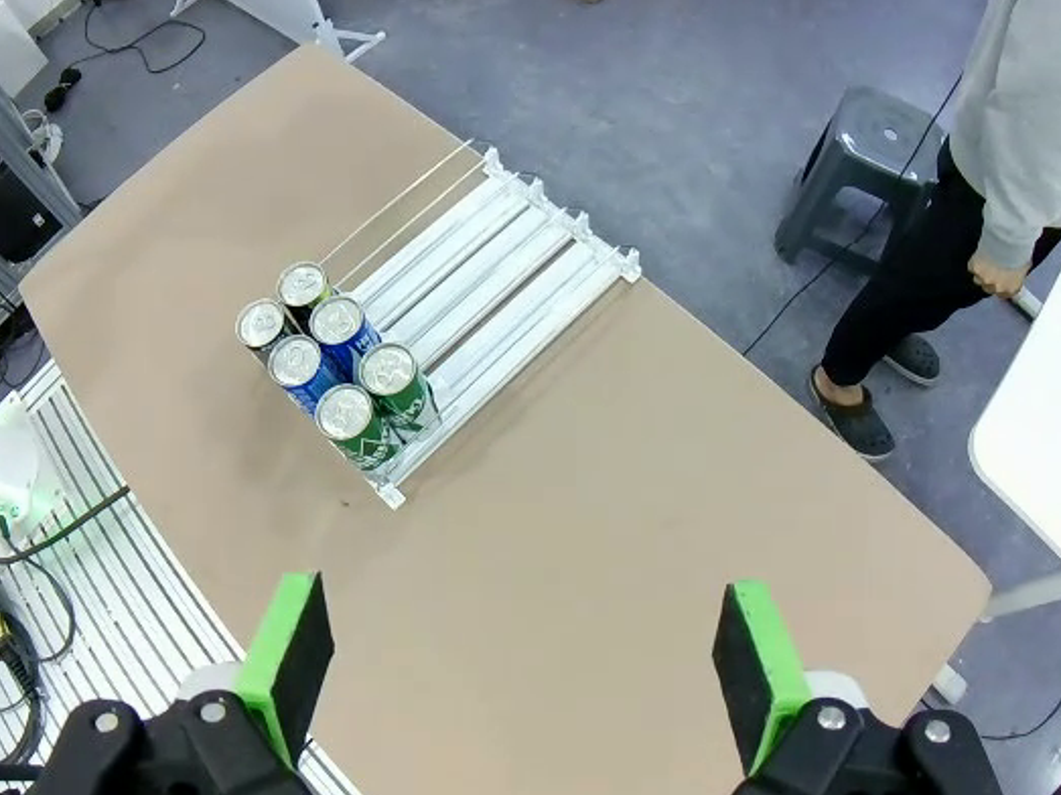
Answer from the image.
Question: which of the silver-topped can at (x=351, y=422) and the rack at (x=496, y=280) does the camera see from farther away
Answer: The rack

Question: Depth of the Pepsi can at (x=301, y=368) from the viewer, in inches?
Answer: Roughly 26 inches

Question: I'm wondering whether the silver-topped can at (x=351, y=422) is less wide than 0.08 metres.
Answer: Yes

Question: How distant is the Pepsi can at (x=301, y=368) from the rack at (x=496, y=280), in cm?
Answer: Roughly 27 centimetres

